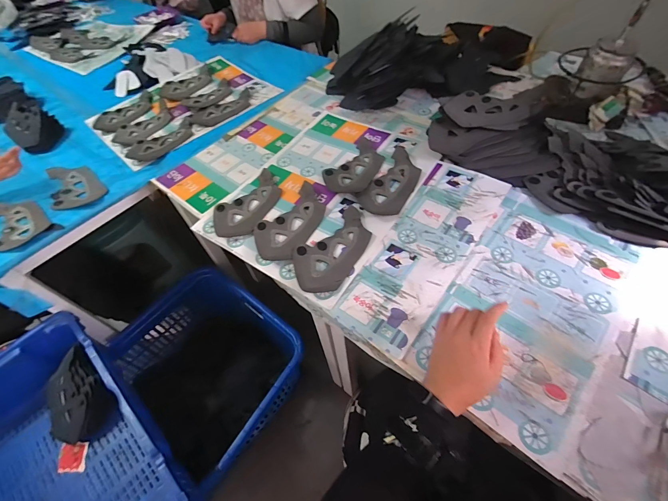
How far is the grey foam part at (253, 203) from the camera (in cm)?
74.1
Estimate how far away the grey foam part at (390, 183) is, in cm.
74.5
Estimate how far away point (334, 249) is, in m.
0.64
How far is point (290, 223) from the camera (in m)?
0.68
